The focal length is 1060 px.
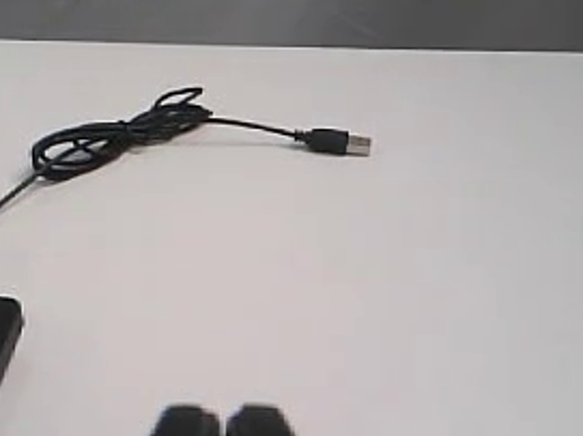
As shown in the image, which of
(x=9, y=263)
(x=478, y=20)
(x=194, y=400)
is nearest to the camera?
(x=194, y=400)

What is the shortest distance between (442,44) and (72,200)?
643 millimetres

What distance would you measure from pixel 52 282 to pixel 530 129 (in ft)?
0.934

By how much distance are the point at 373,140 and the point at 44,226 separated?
188 mm

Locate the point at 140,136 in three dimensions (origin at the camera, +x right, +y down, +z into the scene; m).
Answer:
(-0.079, -0.043, 0.551)

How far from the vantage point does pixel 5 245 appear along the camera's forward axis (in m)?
0.463

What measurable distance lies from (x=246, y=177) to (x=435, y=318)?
0.139 metres

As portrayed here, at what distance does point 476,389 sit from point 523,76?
30.8 centimetres

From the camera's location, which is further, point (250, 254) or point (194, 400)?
point (250, 254)

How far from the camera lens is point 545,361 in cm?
41.3

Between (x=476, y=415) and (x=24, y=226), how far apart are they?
0.220 meters

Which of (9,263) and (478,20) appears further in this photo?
(478,20)

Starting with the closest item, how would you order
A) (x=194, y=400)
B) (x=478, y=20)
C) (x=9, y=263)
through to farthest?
(x=194, y=400)
(x=9, y=263)
(x=478, y=20)

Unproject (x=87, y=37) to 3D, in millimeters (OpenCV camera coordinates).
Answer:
(-211, -187, 1087)

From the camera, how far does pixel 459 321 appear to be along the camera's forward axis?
0.433 metres

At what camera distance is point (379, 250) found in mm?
476

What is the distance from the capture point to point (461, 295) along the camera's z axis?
1.476ft

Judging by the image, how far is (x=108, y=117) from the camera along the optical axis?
58.3 centimetres

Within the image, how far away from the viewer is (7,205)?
0.494 metres

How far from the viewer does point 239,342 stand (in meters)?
0.412

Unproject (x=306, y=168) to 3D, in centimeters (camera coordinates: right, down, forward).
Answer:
(0.7, -2.5, 54.1)

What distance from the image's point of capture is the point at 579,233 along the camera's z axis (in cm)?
49.8
